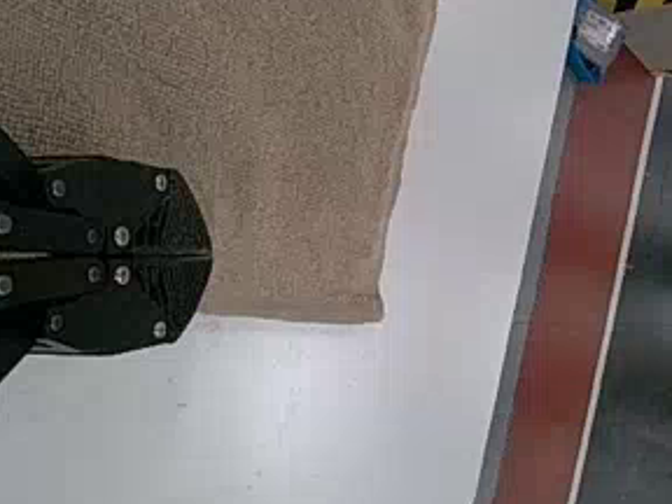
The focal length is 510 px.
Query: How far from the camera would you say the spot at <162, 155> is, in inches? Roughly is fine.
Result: 8 inches
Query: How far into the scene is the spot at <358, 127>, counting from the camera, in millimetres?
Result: 261 millimetres
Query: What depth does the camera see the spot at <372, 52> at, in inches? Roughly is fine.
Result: 10 inches
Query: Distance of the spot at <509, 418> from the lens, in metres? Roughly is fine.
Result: 2.06 metres
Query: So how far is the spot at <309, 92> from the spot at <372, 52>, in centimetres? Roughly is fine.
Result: 4 centimetres
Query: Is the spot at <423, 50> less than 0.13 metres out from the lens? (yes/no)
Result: no
